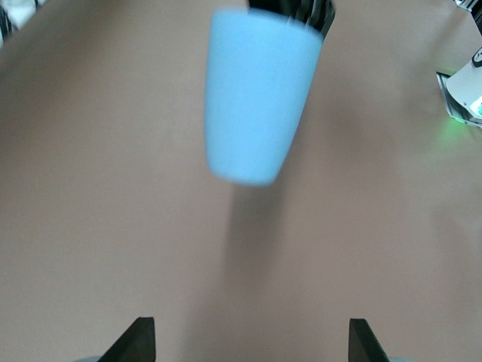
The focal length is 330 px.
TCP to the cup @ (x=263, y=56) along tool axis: 48 mm
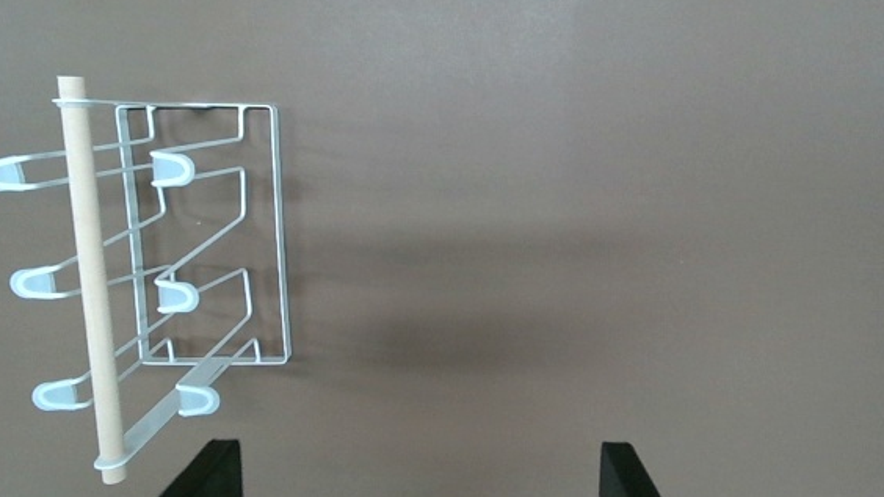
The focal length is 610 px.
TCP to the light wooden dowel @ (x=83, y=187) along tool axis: 184 mm
